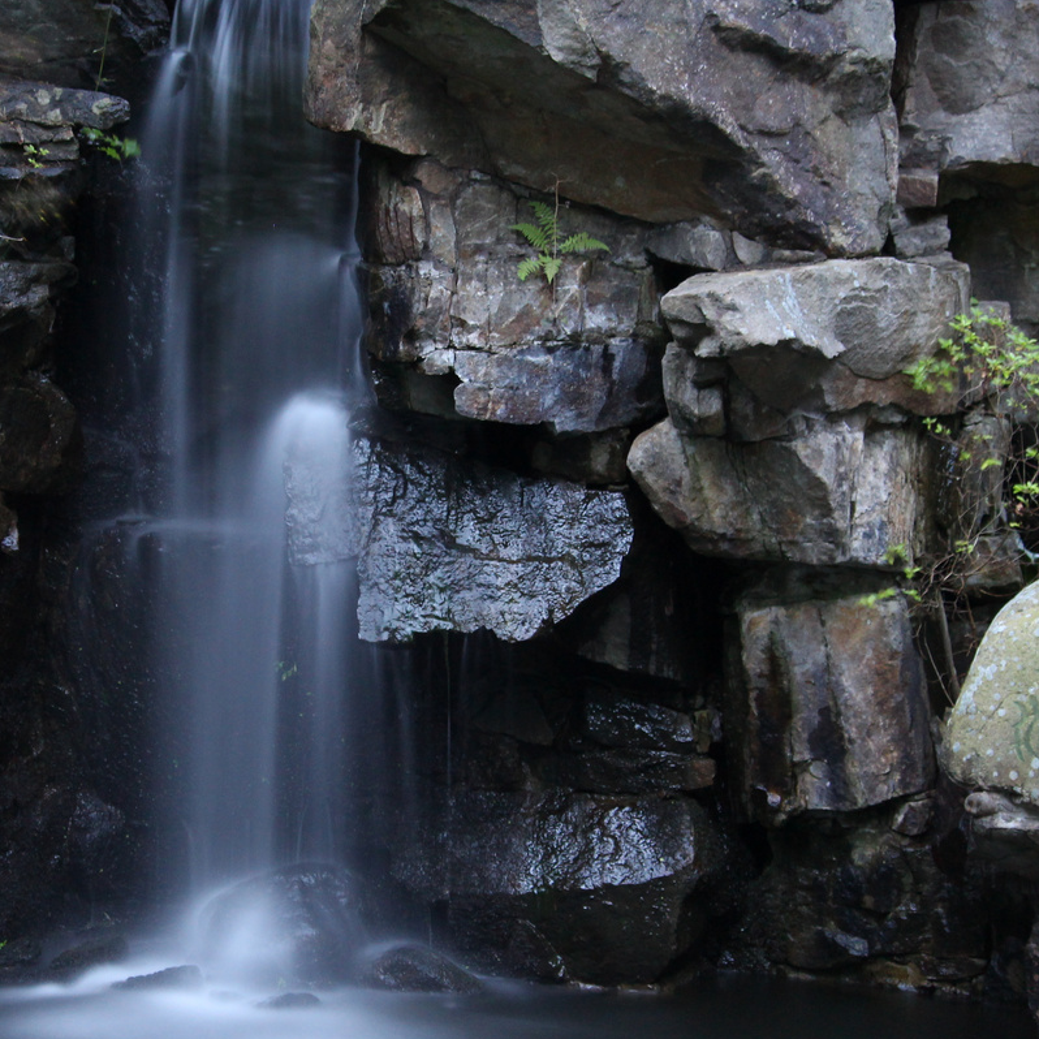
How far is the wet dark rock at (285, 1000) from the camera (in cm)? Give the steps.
Opposite edges: (257, 1004), (320, 1001)
Actual size ≈ 33.6 cm
Size in the image = sqrt((320 - 257)^2 + (1004 - 1001)^2) = 63 px
Focal length ≈ 1580 px
Distance = focal length * actual size / size in the image = 1580 * 33.6 / 63 = 842.7 cm
